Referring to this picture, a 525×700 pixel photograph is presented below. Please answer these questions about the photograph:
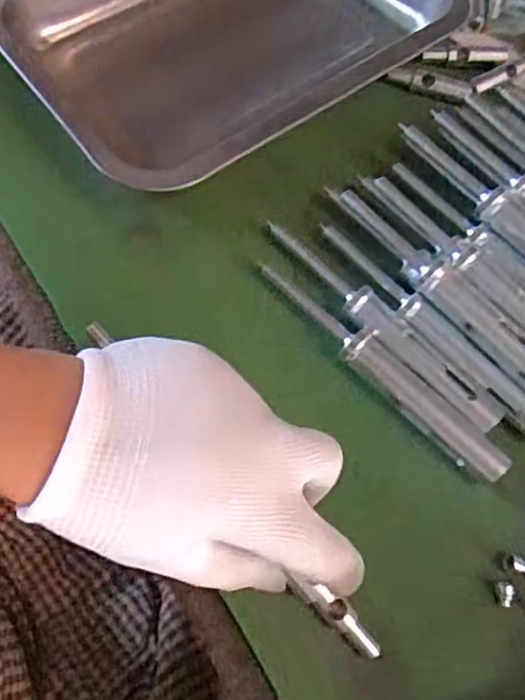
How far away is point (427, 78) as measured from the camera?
1.296 ft

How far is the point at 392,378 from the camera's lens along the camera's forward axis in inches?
12.33

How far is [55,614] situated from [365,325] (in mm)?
297

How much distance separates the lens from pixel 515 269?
0.326 meters

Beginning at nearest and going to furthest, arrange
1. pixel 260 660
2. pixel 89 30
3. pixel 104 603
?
pixel 260 660
pixel 89 30
pixel 104 603

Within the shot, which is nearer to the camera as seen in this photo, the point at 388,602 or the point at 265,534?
the point at 265,534

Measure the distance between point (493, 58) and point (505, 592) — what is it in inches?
12.14

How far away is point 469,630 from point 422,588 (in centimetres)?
2.3

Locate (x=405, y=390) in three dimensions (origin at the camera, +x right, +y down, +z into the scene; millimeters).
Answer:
(66, 19, 313)

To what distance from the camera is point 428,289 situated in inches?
12.32

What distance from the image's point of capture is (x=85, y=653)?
0.409 metres

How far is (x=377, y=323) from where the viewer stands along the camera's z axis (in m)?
0.321

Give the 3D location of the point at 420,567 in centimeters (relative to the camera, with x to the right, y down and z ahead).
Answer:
(6.8, 9.5, 29.6)

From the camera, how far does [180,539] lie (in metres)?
0.224

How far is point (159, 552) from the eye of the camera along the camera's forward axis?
0.228 m

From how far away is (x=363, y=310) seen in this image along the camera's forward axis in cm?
32.0

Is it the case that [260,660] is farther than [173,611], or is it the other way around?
[173,611]

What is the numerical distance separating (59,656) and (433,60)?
0.448m

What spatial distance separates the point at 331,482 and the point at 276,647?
78 mm

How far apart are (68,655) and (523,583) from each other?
282mm

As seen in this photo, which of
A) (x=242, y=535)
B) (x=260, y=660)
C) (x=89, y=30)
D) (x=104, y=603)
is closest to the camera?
(x=242, y=535)

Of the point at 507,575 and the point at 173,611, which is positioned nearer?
the point at 507,575

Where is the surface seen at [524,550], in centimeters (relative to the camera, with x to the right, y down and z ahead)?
(11.3, 8.7, 29.8)
